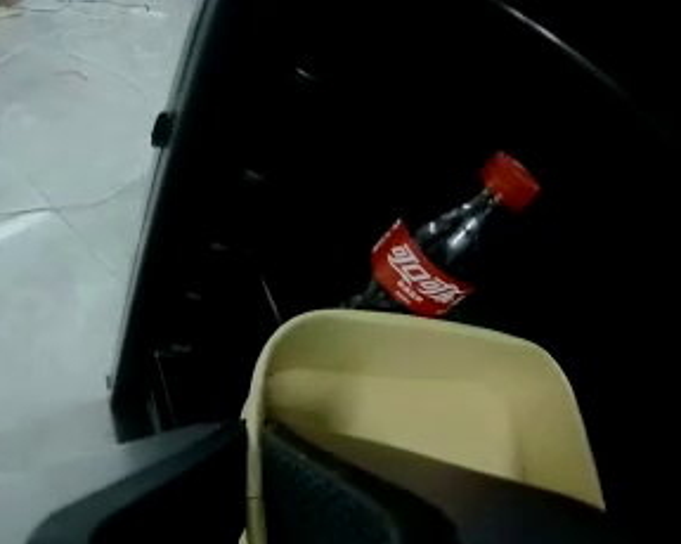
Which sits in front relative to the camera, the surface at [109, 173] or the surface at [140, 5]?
Comparing the surface at [109, 173] and the surface at [140, 5], the smaller distance from the camera belongs to the surface at [109, 173].
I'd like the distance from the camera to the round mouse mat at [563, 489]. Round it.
I can't tell, because I don't see any round mouse mat.
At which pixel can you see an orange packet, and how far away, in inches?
I don't see an orange packet.
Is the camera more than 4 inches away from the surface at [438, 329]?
Yes.
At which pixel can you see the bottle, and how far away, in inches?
[448, 249], 7 inches
